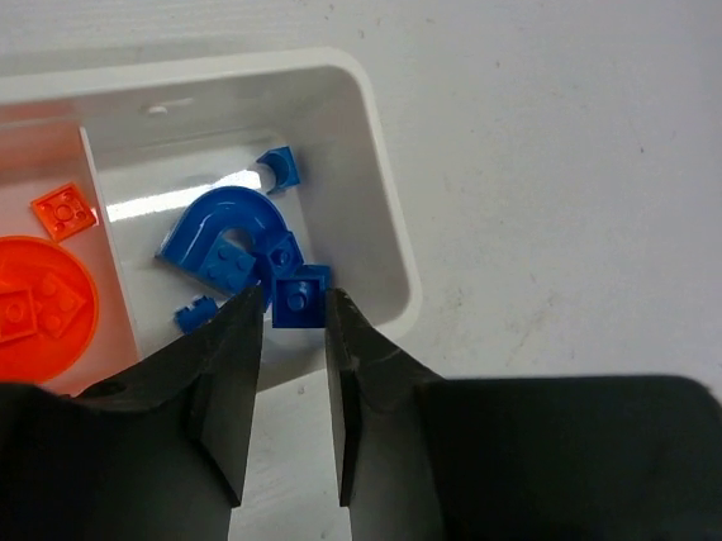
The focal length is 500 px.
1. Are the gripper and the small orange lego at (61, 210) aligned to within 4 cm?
No
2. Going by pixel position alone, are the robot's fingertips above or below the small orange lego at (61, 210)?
Below
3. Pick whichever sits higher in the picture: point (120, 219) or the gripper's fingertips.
Point (120, 219)
